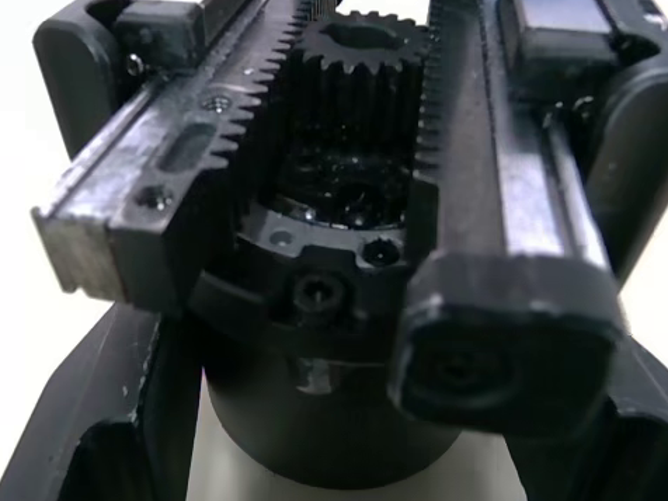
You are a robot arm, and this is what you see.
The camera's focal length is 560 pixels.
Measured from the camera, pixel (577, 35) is 5.8 cm away.
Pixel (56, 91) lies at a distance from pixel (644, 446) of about 7.6 cm.
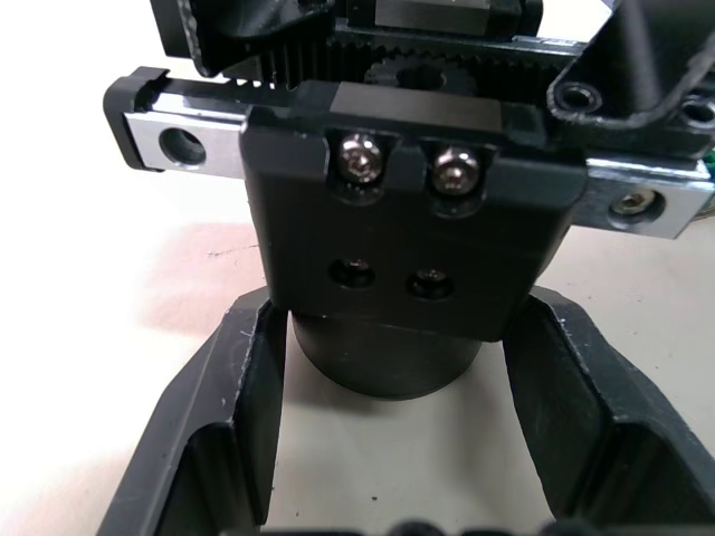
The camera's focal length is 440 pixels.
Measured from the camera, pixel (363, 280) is 6.2 cm away.
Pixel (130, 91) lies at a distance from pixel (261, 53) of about 1.9 cm.
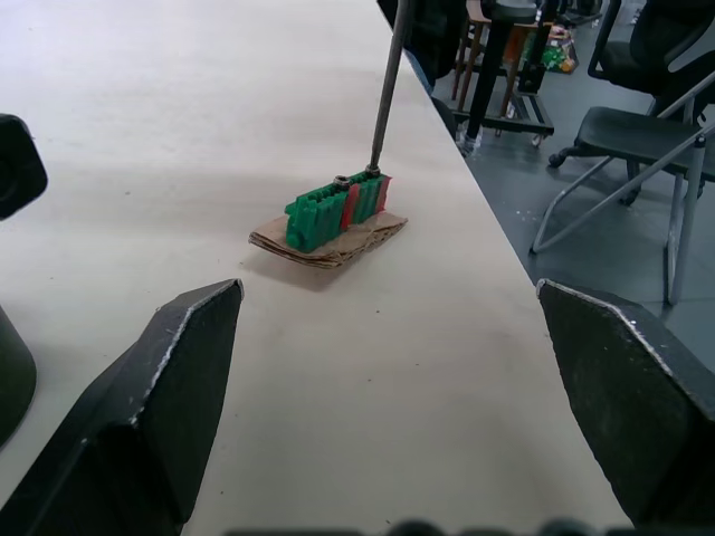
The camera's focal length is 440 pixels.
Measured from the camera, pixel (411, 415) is 9.9 cm away.
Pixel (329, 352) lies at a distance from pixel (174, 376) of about 5.0 cm.
